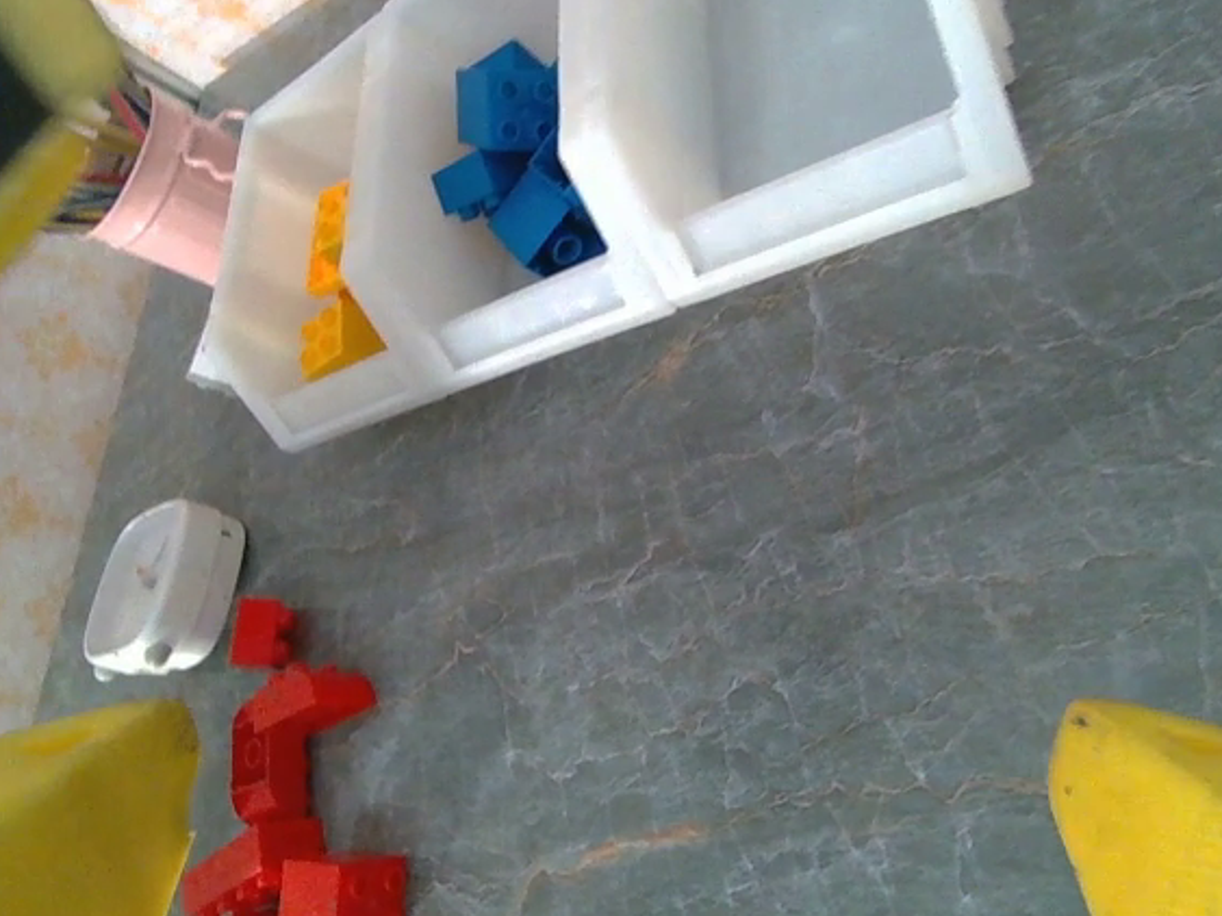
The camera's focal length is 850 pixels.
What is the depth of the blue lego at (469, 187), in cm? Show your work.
Actual size ~ 4.0 cm
Opposite edges: (441, 202), (521, 162)
Apparent size = sqrt((521 - 441)**2 + (202 - 162)**2) = 89 px
Distance from the camera = focal length * actual size / apparent size = 850 * 4.0 / 89 = 38.2 cm
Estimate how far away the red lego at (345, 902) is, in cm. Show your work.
Actual size ~ 4.9 cm
Opposite edges: (281, 902), (404, 902)
Apparent size = 404 - 281 = 123 px
Distance from the camera = focal length * actual size / apparent size = 850 * 4.9 / 123 = 33.9 cm
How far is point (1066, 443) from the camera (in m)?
0.236
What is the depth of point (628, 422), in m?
0.337
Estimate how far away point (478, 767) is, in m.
0.336
